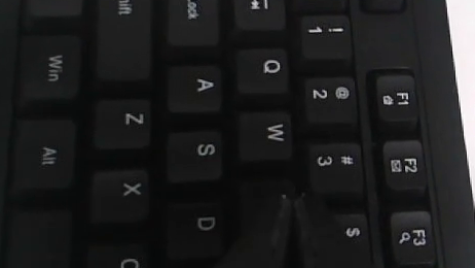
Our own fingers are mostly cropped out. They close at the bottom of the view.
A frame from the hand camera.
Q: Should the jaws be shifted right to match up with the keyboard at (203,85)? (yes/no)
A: No
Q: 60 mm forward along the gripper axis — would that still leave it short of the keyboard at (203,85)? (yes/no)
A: No
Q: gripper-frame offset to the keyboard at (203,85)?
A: 24 mm to the left, 33 mm up, 34 mm forward
